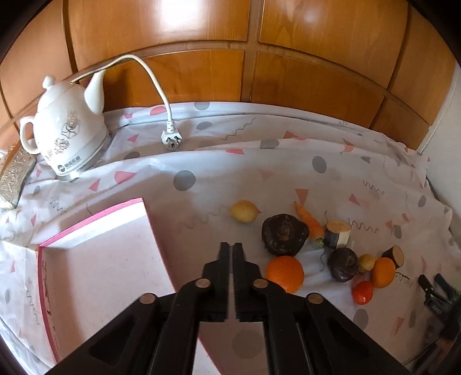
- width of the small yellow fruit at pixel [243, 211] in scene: 2.9 cm.
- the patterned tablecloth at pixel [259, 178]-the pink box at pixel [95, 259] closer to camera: The pink box.
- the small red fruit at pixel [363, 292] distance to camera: 13.8 cm.
